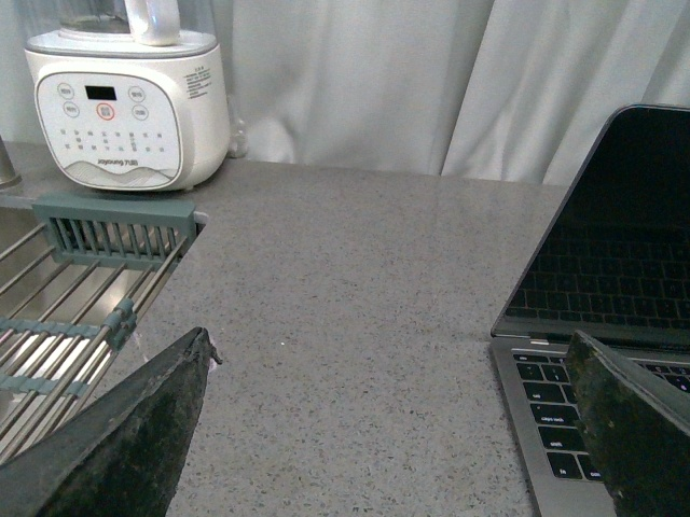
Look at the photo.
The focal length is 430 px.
relative depth the point at column 337, row 93 wrt the point at column 624, row 310 = 27.6 cm
range to the point at column 359, row 310 = 39.0 cm
distance from camera to the white kitchen appliance at column 127, row 102 = 46.8 cm
the point at column 142, row 107 camera depth = 47.1 cm
line length the point at column 337, row 93 to the white kitchen appliance at column 127, row 102 = 27.6 cm
larger camera distance the point at column 583, row 238 or the point at column 12, row 113 = the point at column 12, row 113
